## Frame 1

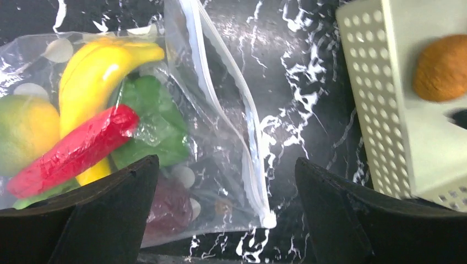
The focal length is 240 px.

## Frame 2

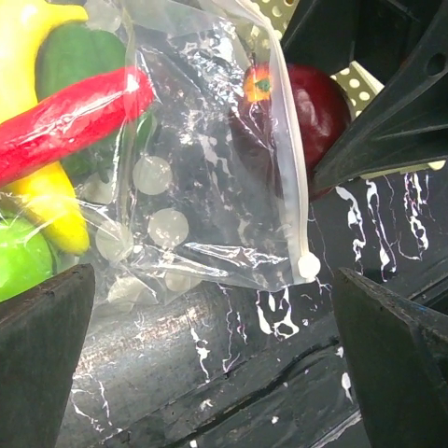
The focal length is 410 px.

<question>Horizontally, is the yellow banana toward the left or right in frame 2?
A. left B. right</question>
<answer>A</answer>
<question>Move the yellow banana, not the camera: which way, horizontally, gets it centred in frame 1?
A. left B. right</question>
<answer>B</answer>
